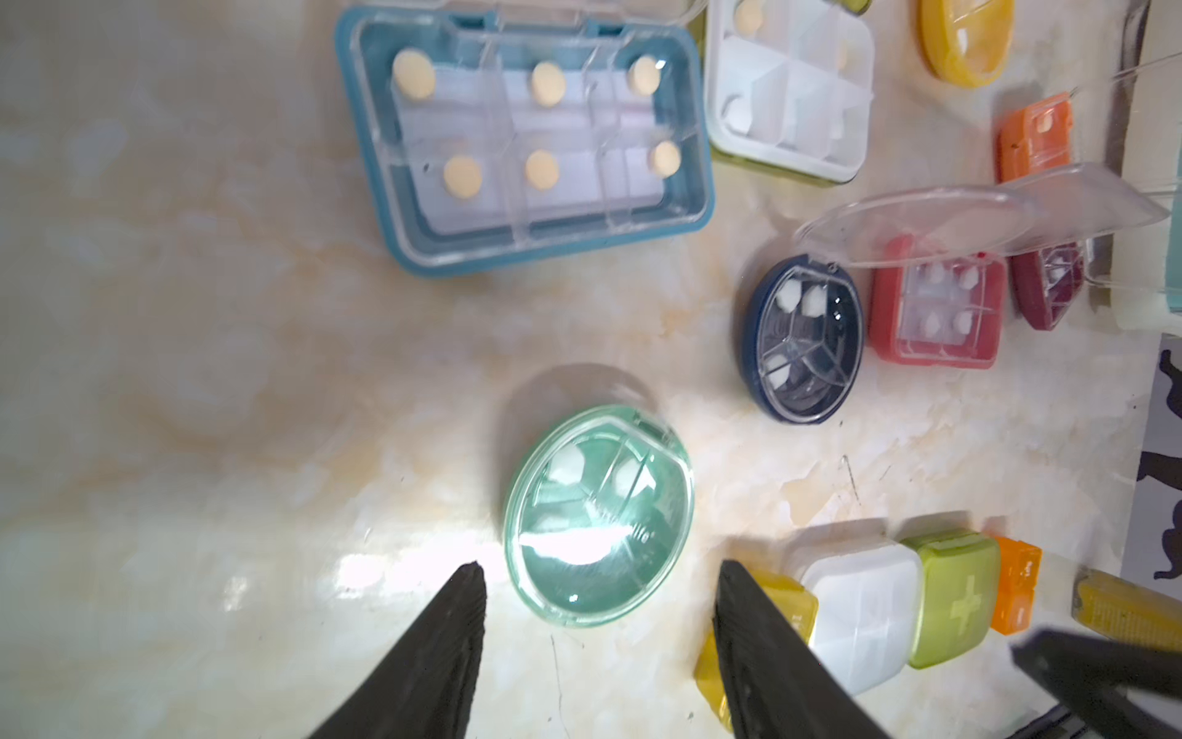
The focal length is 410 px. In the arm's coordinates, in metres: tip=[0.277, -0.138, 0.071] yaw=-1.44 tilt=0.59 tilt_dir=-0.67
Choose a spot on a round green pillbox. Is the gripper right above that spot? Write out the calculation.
Round green pillbox: at (598, 516)
Where the gripper would land: (533, 513)
Error right in the image ~ 0.025 m
Error up in the image ~ -0.006 m
Image right, in the arm's axes = (cos(yaw), sin(yaw)) = (cos(-1.44), sin(-1.44)) = (0.130, -0.991)
Image up, in the arm's axes = (-sin(yaw), cos(yaw)) = (0.991, 0.130)
Move = error right * image right + error up * image up = 0.025 * (0.130, -0.991) + (-0.006) * (0.991, 0.130) = (-0.003, -0.026) m
Target = tip + move = (0.277, -0.138) + (-0.003, -0.026) = (0.274, -0.164) m
Length of the move = sqrt((-0.003)**2 + (-0.026)**2) = 0.026 m
Lined up (within 0.02 m)? 0.026 >= 0.02, so no
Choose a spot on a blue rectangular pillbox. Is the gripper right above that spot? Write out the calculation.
Blue rectangular pillbox: at (526, 133)
Where the gripper would land: (533, 513)
Error right in the image ~ 0.000 m
Error up in the image ~ 0.114 m
Image right, in the arm's axes = (cos(yaw), sin(yaw)) = (cos(-1.44), sin(-1.44)) = (0.130, -0.991)
Image up, in the arm's axes = (-sin(yaw), cos(yaw)) = (0.991, 0.130)
Move = error right * image right + error up * image up = 0.000 * (0.130, -0.991) + 0.114 * (0.991, 0.130) = (0.113, 0.015) m
Target = tip + move = (0.277, -0.138) + (0.113, 0.015) = (0.390, -0.123) m
Length of the move = sqrt(0.113**2 + 0.015**2) = 0.114 m
Lined up (within 0.02 m)? 0.114 >= 0.02, so no
